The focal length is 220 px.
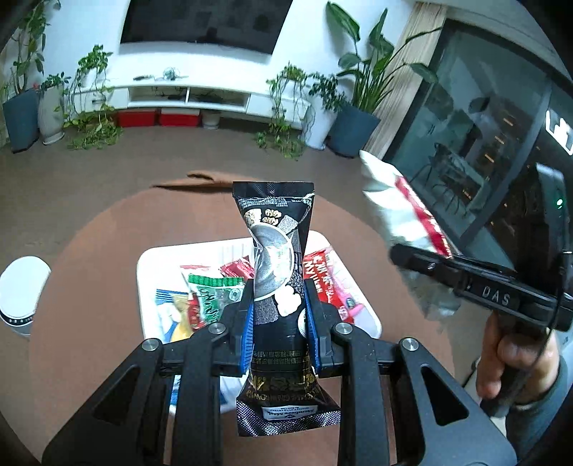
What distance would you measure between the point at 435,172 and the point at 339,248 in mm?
3131

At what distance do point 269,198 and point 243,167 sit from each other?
1530 mm

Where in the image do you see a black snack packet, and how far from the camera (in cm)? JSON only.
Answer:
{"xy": [277, 258], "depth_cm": 11.0}

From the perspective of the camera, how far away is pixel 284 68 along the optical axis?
1.740 meters

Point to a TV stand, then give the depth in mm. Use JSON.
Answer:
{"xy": [186, 96], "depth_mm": 1580}

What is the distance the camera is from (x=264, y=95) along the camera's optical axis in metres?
1.722

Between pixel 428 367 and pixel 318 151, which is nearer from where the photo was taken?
pixel 428 367

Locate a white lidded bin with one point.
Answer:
(22,290)

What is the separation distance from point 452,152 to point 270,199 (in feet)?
11.454

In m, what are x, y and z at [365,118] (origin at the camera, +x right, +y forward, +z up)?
(0.947, 2.146, 1.287)

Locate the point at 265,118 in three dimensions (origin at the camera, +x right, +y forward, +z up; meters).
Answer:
(-0.156, 1.943, 1.091)

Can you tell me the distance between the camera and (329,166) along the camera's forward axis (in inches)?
81.97

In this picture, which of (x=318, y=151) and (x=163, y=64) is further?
(x=318, y=151)

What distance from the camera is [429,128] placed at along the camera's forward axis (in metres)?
2.453

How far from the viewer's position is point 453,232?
2278mm

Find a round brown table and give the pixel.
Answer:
(89, 251)

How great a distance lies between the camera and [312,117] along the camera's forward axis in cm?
210.7

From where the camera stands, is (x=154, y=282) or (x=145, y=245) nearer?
(x=154, y=282)

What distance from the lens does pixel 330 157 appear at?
2.274 m

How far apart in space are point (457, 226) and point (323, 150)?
212.9cm

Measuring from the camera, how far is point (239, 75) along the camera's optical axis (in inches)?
71.07
